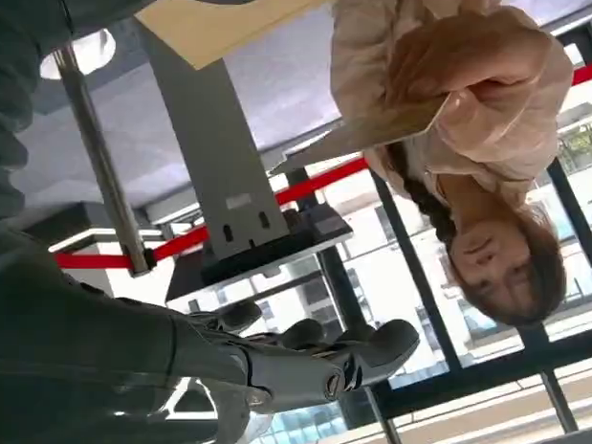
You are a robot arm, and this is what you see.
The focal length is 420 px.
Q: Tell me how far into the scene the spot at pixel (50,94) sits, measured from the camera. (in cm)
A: 168.0 centimeters
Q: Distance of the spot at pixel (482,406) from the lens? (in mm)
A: 3251 millimeters
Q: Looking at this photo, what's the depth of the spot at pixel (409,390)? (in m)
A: 3.343 meters
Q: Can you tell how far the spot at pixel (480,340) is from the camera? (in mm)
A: 3235 millimeters
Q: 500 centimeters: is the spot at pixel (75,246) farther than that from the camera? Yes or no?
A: no
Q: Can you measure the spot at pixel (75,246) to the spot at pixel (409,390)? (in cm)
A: 282.6 centimeters
